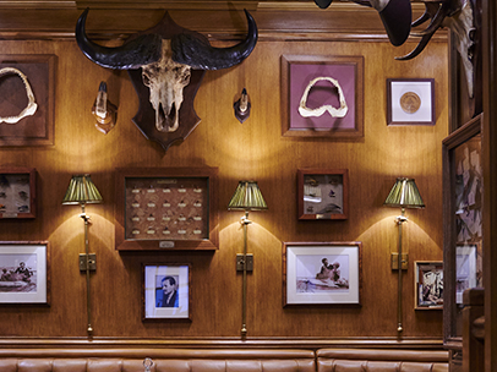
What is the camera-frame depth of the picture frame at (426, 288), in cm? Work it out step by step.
Edges: (428, 261), (428, 309)
Physical size across the line of sight ≈ 34.2 cm
Size in pixels = 309 − 261 = 48 px
Focal length ≈ 1040 px
Depth = focal length × physical size / size in pixels = 1040 × 34.2 / 48 = 741.0 cm
